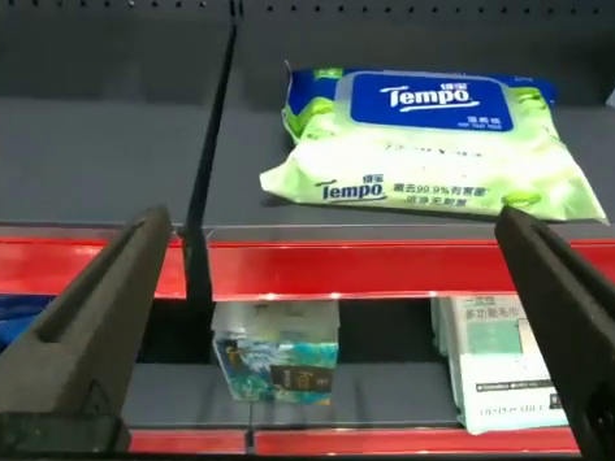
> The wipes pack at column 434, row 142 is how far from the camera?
It's about 9.7 inches away.
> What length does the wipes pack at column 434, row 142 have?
It comes to about 6.6 inches.
